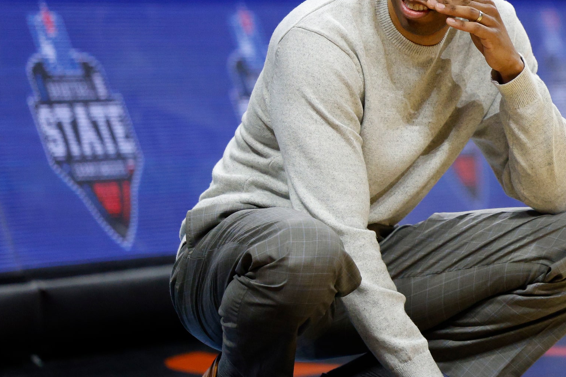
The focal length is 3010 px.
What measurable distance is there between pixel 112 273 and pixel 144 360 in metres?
0.33

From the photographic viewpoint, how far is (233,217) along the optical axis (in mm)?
7020

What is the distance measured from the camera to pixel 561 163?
718 cm

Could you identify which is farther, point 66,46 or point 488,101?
point 66,46

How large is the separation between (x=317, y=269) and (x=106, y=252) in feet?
14.4

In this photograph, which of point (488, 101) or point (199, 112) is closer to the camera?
point (488, 101)

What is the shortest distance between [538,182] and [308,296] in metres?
0.99

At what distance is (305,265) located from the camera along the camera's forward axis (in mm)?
6423

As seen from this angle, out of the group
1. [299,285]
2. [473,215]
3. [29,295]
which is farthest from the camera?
[29,295]

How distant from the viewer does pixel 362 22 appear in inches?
278

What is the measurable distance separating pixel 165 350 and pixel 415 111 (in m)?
4.03

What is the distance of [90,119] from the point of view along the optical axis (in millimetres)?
10897

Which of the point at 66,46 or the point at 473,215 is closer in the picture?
the point at 473,215

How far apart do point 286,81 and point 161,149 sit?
4557 millimetres

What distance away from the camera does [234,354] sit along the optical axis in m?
6.78

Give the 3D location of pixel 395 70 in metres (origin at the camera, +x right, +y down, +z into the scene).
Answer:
(0.26, -0.28, 7.06)

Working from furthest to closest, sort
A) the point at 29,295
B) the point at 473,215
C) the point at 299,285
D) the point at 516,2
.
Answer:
1. the point at 516,2
2. the point at 29,295
3. the point at 473,215
4. the point at 299,285

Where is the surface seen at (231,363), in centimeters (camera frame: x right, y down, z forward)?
(-12, 40, 685)

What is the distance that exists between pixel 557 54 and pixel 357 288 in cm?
810

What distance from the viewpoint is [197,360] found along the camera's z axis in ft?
34.6

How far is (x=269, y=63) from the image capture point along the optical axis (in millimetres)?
7018

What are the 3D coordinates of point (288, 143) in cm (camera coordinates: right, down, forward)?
(1, -10, 673)

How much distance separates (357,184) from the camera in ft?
22.1
